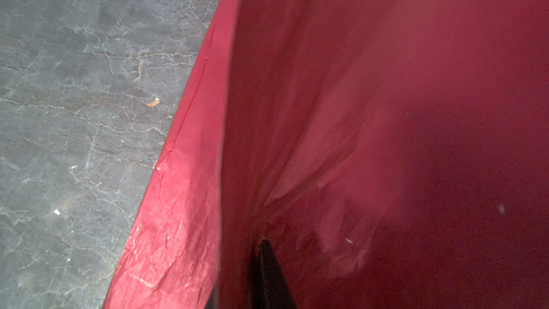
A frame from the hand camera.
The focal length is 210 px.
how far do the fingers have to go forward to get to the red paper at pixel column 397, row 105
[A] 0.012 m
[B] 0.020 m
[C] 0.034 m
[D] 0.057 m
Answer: [D]
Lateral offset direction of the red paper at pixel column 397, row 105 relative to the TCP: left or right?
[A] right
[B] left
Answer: [A]
